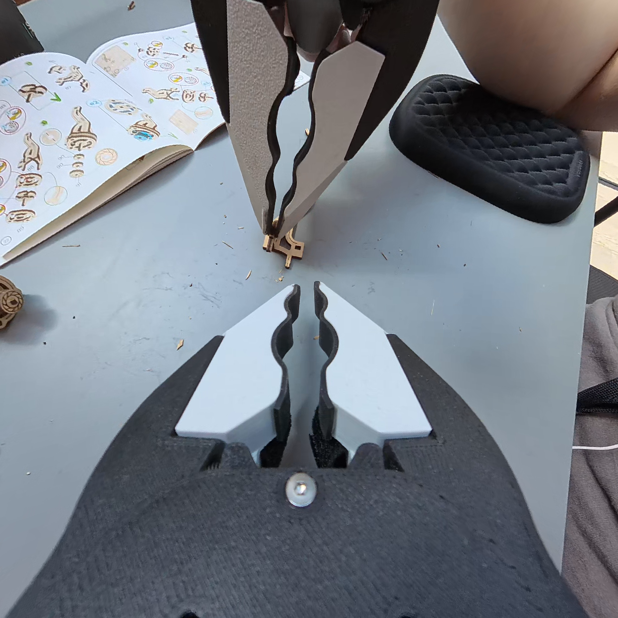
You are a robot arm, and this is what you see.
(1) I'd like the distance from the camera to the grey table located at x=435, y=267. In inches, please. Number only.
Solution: 7.8
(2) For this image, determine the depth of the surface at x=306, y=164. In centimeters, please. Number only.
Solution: 13.3
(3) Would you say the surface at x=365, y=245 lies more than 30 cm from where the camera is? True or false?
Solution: false
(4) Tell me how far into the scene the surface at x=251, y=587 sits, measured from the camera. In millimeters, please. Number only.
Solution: 39
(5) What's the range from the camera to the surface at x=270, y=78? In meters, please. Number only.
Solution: 0.110
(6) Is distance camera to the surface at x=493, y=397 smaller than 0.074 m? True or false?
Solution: false
